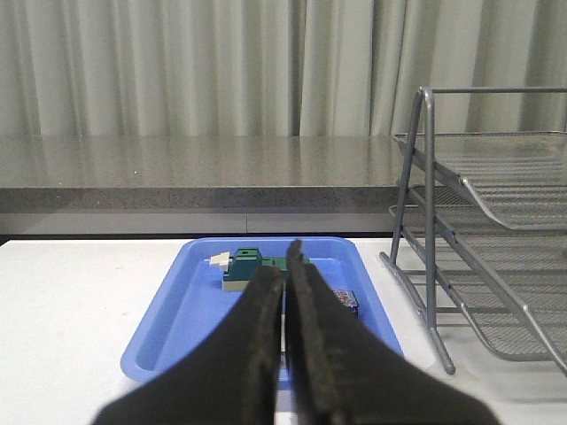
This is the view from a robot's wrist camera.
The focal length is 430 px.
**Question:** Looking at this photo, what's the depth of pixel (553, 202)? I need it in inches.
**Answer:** ~17.5 in.

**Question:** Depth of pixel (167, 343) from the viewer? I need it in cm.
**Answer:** ~46.5 cm.

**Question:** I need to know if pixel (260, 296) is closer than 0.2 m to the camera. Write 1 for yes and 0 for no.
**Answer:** 1

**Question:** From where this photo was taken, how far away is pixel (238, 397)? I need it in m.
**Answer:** ~0.060 m.

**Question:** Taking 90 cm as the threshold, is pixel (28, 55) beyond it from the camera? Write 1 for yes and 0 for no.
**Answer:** 1

